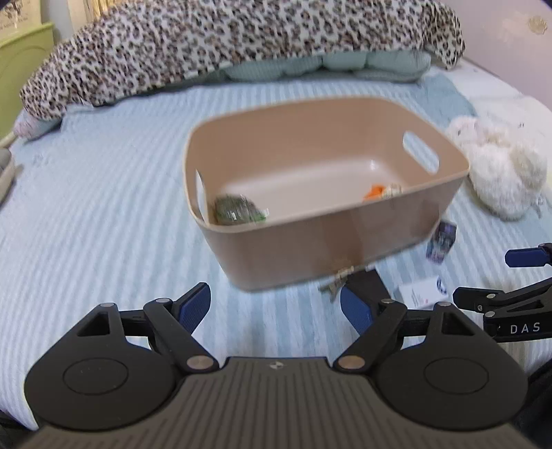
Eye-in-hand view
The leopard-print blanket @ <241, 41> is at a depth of 55.1 centimetres.
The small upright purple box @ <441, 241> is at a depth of 25.0 centimetres.
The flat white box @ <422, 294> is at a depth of 23.4 centimetres.
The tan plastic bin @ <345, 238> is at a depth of 21.5 centimetres.
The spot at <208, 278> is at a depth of 27.5 centimetres.
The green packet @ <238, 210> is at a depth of 30.6 centimetres.
